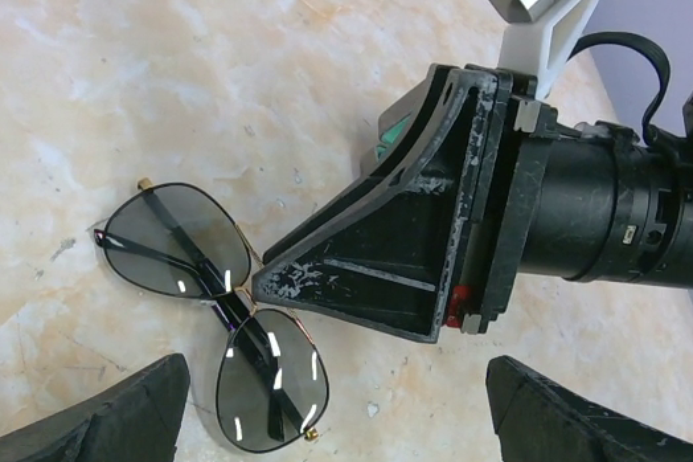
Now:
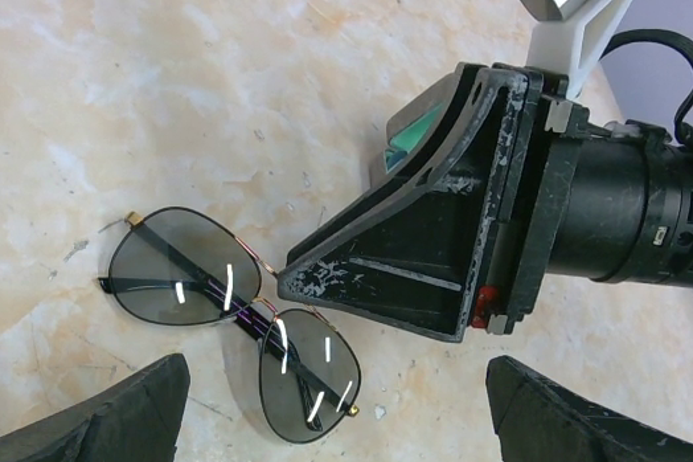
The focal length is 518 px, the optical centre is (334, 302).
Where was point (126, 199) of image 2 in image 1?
[113, 197]
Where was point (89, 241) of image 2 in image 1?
[76, 240]
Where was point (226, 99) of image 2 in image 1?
[216, 95]
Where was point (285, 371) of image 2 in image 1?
moved
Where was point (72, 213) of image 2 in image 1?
[58, 212]
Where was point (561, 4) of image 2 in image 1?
moved
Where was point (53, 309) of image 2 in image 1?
[40, 309]
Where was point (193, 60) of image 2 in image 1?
[182, 55]
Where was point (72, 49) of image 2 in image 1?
[56, 44]
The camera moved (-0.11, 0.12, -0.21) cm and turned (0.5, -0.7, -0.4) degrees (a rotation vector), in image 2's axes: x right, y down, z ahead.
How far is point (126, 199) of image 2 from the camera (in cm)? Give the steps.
Match in image 1: (113, 197)
Lens distortion: small
Without the rotation = (113, 197) rotated by (-0.5, 0.7, 0.4) degrees = (122, 201)
Disparity in x = 122 - 126 = -4 px, too small to triangulate
Estimated depth ≈ 24.4 cm
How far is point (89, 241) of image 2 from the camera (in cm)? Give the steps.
Match in image 1: (76, 240)
Lens distortion: small
Without the rotation = (76, 240) rotated by (-0.5, 0.7, 0.4) degrees = (85, 243)
Disparity in x = 85 - 89 = -4 px, too small to triangulate
Estimated depth ≈ 22.7 cm
